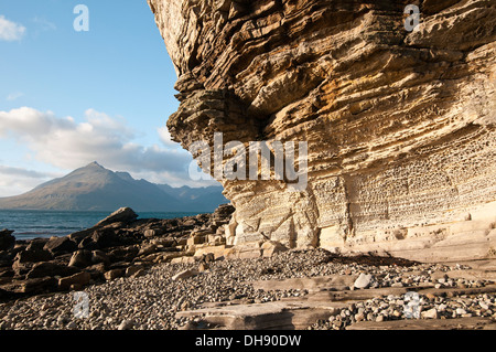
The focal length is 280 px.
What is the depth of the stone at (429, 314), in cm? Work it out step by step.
Endpoints: (420, 313), (437, 313)
Actual size ~ 34.4 cm
Size in the image = 437 - 420 = 17 px
Depth = focal length * actual size / size in the image = 280 * 34.4 / 17 = 566.6 cm
